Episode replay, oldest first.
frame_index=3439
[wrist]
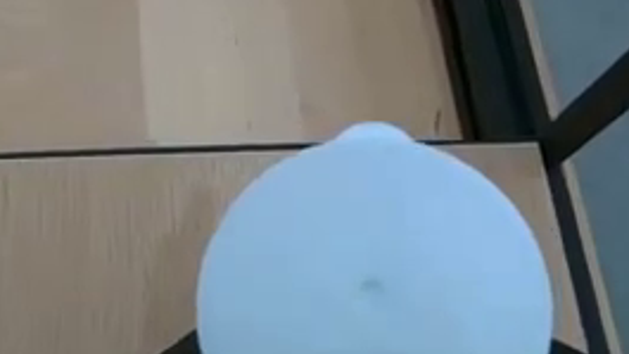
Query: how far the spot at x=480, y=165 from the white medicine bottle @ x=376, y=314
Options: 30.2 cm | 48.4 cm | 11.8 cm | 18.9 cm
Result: 11.8 cm
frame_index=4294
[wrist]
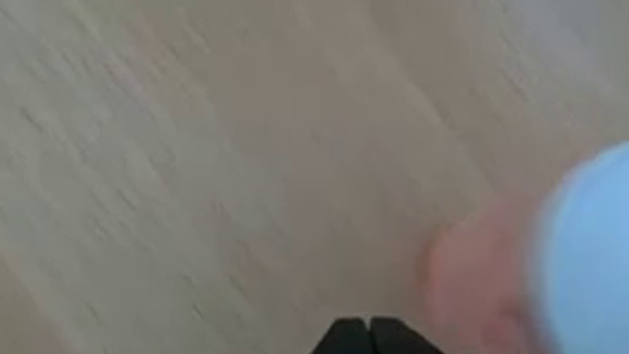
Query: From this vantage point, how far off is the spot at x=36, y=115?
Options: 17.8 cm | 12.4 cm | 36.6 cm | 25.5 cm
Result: 12.4 cm
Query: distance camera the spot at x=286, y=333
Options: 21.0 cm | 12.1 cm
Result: 12.1 cm
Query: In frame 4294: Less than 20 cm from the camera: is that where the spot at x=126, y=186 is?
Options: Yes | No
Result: Yes
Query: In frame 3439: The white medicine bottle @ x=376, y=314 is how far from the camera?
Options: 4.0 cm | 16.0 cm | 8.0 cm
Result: 8.0 cm
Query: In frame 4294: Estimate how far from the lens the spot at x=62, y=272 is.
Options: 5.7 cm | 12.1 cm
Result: 12.1 cm
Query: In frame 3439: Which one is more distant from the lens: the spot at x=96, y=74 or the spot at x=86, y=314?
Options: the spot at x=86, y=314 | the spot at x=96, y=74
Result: the spot at x=96, y=74
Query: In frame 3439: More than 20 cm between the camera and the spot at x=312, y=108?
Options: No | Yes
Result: Yes
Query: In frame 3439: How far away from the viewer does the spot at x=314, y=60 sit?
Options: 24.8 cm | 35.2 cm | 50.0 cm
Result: 24.8 cm
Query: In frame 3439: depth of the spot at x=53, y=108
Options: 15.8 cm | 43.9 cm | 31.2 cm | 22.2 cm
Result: 22.2 cm
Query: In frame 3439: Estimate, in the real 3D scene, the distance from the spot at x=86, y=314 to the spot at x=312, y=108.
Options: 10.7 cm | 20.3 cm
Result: 10.7 cm
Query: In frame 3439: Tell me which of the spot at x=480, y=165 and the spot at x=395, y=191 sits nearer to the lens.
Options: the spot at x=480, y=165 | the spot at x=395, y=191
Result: the spot at x=395, y=191
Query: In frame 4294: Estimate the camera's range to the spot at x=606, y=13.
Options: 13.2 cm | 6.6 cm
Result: 13.2 cm
